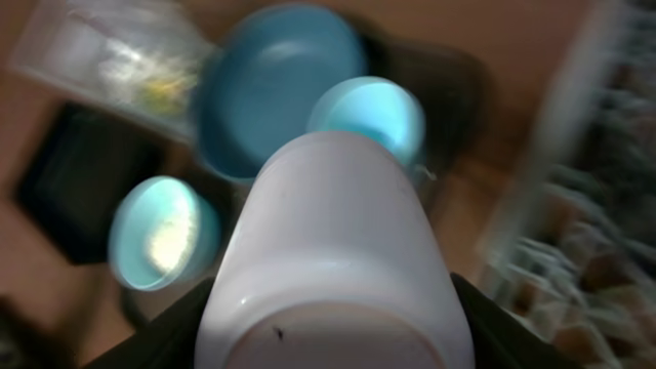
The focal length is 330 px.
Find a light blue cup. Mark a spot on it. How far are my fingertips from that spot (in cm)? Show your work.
Where the fingertips would meet: pixel (324, 305), depth ~ 9.5 cm
Light blue cup: pixel (147, 208), depth ~ 39.2 cm
Forward = object depth - fingertip depth = 39.2 - 9.5 = 29.7 cm
Right of the fingertips ~ -21.1 cm
Down from the fingertips ~ -0.4 cm
Distance = sqrt(forward**2 + right**2 + down**2) = sqrt(29.7**2 + (-21.1)**2 + (-0.4)**2) = 36.4 cm
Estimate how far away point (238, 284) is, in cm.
6.6
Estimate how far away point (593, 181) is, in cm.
23.8
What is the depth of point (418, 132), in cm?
22.9
